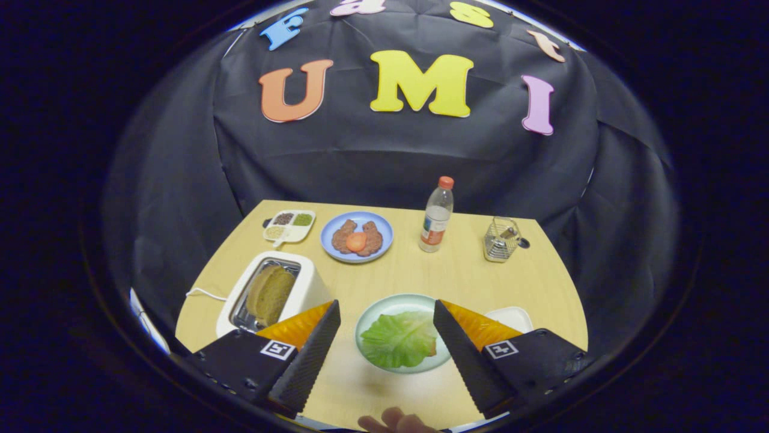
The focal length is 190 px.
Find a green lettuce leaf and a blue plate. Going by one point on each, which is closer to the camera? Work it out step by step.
Green lettuce leaf: pixel (399, 337), depth ≈ 28.8 cm
Blue plate: pixel (361, 217), depth ≈ 60.8 cm
Compare the depths: 28.8 < 60.8
Closer to the camera: green lettuce leaf
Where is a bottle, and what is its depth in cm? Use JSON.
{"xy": [439, 209], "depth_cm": 43.2}
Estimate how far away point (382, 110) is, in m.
0.580
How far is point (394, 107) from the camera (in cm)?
56.8
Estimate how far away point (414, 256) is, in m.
0.510
